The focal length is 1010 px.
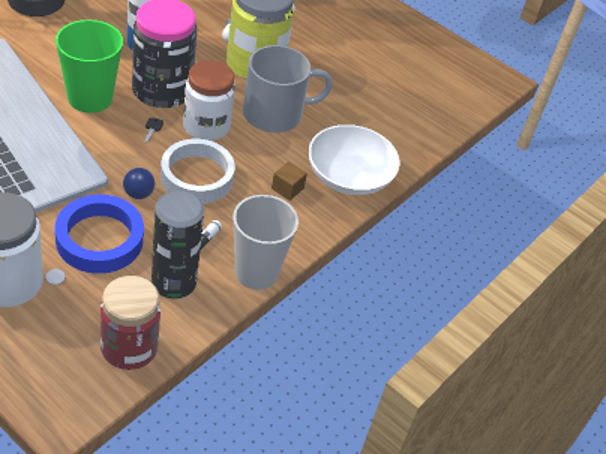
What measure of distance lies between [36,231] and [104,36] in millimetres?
365

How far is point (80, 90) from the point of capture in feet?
4.30

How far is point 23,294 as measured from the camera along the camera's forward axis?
110.9 centimetres

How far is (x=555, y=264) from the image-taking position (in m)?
0.58

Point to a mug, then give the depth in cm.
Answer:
(275, 99), 132.8 cm

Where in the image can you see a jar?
(258, 20)

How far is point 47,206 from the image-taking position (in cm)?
121.8

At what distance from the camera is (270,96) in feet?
4.35

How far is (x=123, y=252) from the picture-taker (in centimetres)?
116.6

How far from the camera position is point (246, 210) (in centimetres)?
116.0

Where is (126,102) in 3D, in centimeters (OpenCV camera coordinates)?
(-24.2, -17.1, 137.1)

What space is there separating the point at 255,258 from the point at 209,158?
0.23 meters

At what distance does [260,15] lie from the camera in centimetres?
135.0

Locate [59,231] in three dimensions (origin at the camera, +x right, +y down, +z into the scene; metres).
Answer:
(-0.286, 0.005, 1.172)
